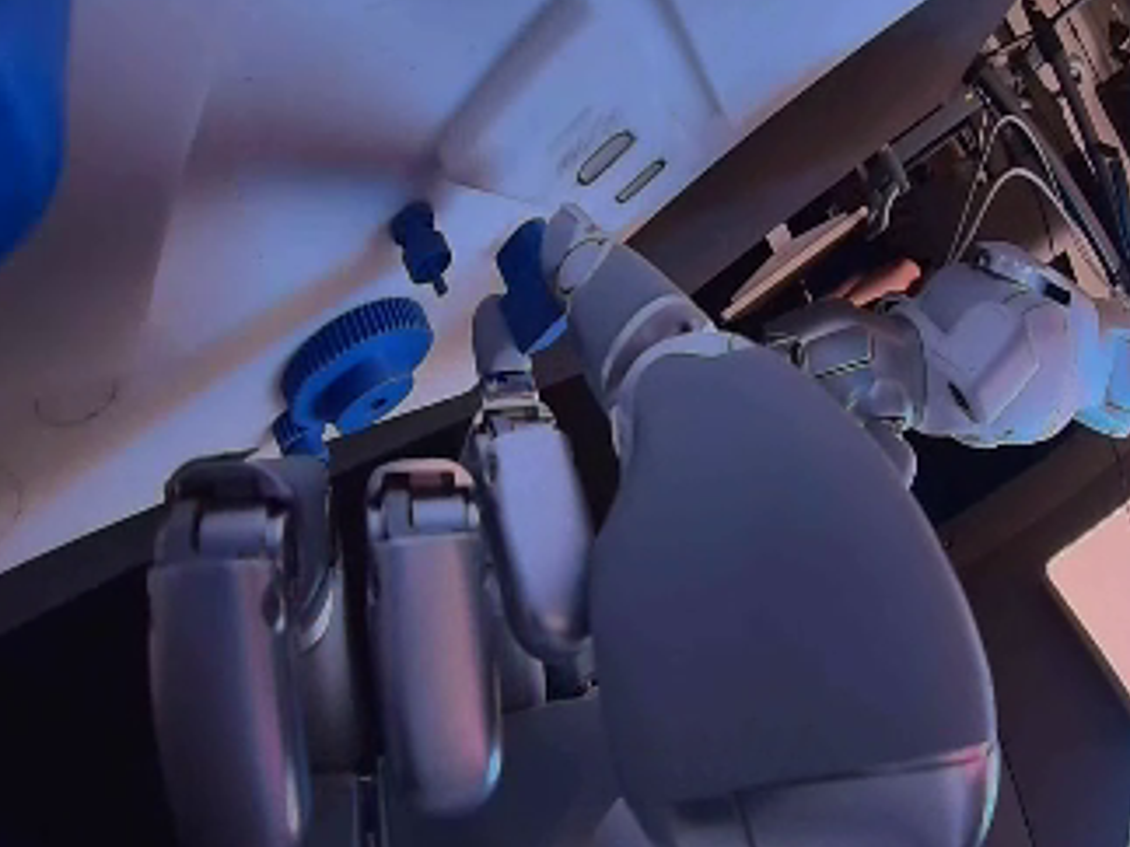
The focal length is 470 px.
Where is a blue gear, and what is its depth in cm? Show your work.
Position in the image: (348, 376)
Opposite edges: (294, 421), (423, 313)
Apparent size = √((423 - 294)² + (421 - 313)²) = 168 px
Actual size ≈ 5.9 cm
Distance from the camera = focal length × actual size / apparent size = 470 × 5.9 / 168 = 16.5 cm
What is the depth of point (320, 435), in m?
0.175
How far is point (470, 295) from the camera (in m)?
0.201
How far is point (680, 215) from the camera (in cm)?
29.9
